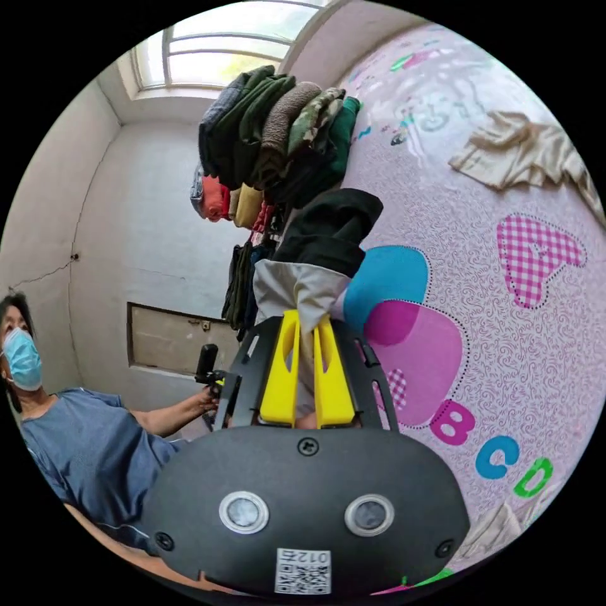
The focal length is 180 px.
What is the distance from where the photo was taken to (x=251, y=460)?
3.9cm

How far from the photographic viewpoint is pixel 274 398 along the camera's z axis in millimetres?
63

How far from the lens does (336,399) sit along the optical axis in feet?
0.209

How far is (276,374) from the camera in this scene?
0.073 metres

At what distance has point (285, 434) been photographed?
46 mm

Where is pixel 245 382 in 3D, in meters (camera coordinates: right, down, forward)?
(-0.025, 0.031, 0.069)

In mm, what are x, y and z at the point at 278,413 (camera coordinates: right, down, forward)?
(-10, 39, 58)

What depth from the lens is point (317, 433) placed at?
1.84 inches

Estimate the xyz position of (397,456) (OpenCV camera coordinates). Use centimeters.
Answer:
(2.9, 4.6, 3.9)

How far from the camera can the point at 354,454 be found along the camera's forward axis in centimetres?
4.0

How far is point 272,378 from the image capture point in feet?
0.234

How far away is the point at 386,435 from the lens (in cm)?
4.4
